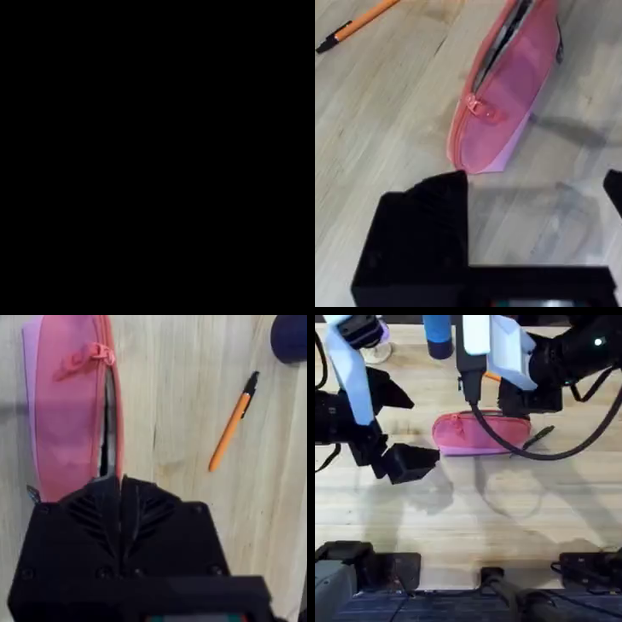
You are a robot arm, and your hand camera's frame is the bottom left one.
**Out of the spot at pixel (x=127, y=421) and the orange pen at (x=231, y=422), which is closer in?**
Of the orange pen at (x=231, y=422) and the spot at pixel (x=127, y=421), the one nearer the lens is the spot at pixel (x=127, y=421).

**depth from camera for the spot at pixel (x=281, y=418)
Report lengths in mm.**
From where the picture was taken, the spot at pixel (x=281, y=418) is about 481 mm away.

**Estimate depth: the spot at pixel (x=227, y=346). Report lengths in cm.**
The camera is separated from the spot at pixel (x=227, y=346) by 41.1 cm.

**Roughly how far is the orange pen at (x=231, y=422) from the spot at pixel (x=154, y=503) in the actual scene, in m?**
The distance from the orange pen at (x=231, y=422) to the spot at pixel (x=154, y=503) is 0.308 m.

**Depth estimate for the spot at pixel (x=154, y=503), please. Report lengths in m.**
The distance between the lens and the spot at pixel (x=154, y=503) is 0.154 m.

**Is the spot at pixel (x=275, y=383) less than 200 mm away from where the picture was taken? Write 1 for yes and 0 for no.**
0

